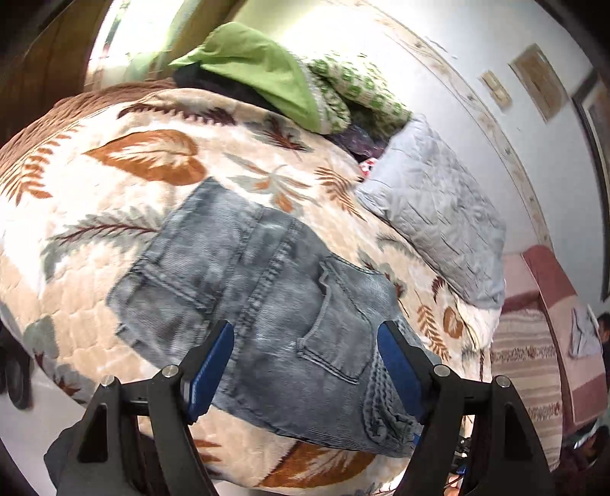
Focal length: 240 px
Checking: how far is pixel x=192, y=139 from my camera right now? About 0.273 metres from the camera.
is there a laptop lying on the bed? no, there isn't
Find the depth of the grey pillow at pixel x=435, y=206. Somewhere near 0.531 metres.
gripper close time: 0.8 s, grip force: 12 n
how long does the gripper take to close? 0.8 s
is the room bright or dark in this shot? fairly bright
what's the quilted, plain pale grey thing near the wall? a pillow
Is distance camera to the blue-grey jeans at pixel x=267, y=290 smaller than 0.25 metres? Yes
